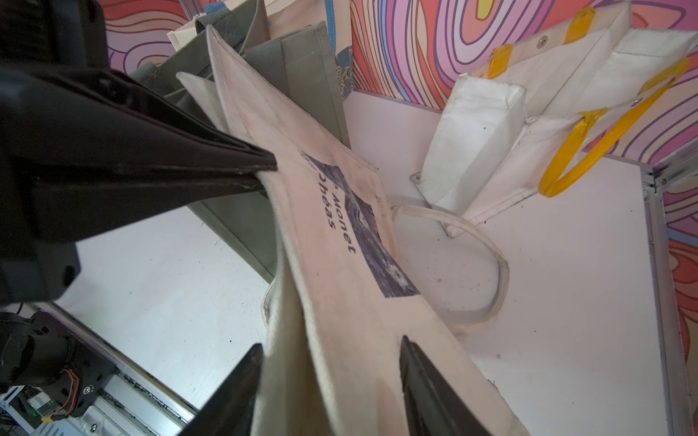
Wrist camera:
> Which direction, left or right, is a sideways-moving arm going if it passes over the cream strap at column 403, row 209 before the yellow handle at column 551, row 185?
right
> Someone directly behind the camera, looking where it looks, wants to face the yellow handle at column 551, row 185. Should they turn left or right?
right
